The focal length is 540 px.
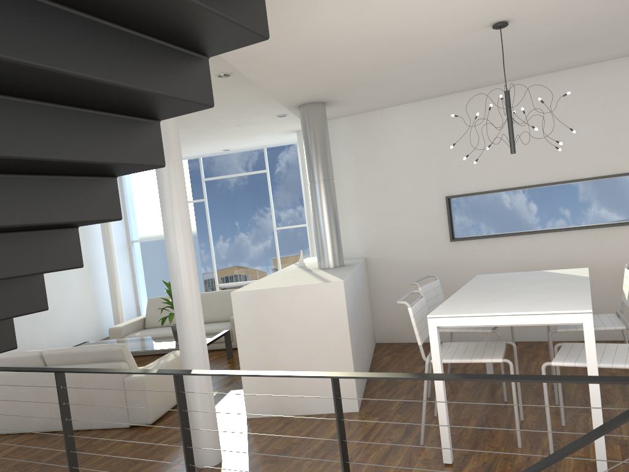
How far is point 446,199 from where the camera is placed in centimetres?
485

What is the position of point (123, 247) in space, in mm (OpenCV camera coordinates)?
(-2898, -35, 8273)

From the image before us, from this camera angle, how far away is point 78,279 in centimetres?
710

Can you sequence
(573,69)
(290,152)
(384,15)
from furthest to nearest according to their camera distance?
(290,152), (573,69), (384,15)

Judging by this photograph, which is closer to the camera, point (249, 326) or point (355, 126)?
point (249, 326)

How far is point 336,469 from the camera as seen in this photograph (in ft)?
8.88

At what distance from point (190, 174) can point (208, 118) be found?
282 cm

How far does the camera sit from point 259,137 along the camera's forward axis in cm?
698

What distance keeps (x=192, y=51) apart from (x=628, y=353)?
7.60 feet

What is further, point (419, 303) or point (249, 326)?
point (249, 326)

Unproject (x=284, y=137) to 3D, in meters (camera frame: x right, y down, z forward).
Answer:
(-0.41, -1.50, 7.27)

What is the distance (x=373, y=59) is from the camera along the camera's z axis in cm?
342

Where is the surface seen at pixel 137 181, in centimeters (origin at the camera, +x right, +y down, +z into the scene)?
(-273, -106, 838)

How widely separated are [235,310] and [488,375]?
2.19 metres

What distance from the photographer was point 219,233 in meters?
8.21

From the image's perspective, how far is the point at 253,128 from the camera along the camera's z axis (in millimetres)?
6349

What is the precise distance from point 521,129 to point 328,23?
2.48m

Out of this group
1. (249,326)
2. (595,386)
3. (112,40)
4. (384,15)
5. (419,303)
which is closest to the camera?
(112,40)

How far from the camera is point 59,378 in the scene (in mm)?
2464

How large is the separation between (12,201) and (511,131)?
2.49 m

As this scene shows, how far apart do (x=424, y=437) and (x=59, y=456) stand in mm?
2201

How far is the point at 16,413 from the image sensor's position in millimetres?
3841

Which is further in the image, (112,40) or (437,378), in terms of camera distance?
(437,378)
